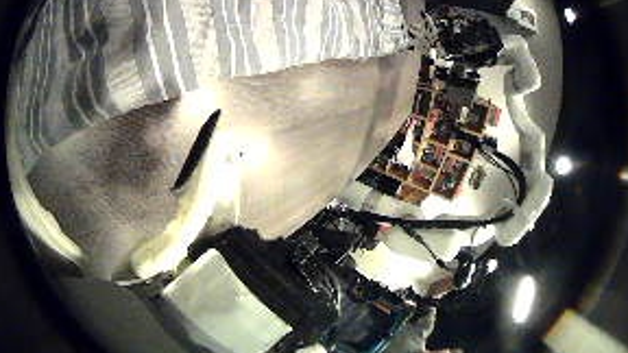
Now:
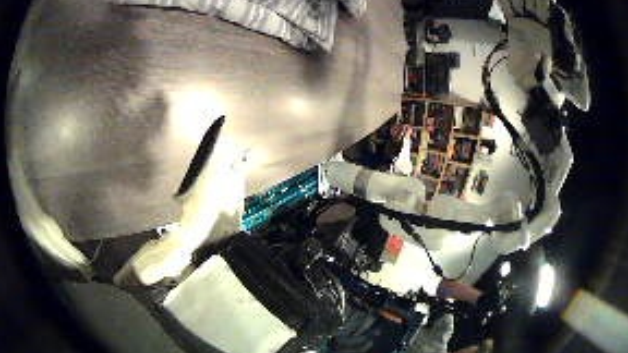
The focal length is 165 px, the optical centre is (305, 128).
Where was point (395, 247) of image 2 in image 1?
[390, 228]
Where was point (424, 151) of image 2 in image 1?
[426, 141]
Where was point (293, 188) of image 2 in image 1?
hidden
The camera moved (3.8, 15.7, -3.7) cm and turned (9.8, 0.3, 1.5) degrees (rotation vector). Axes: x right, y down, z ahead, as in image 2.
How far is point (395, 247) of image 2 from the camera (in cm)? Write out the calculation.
Same point in image 1: (390, 228)
Lens distortion: too large to triangulate
Depth by eye ≈ 229.8 cm
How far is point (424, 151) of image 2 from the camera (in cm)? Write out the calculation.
Same point in image 1: (426, 141)
Lens distortion: too large to triangulate
Depth by eye ≈ 193.3 cm
